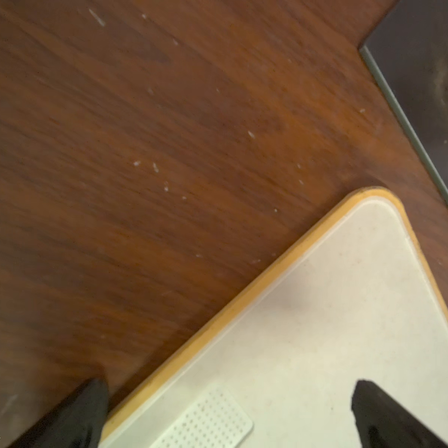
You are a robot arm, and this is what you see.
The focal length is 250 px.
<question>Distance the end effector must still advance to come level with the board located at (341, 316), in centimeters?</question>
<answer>About 3.7 centimeters.</answer>
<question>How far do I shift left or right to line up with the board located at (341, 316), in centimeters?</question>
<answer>Just about 5.8 centimeters right.</answer>
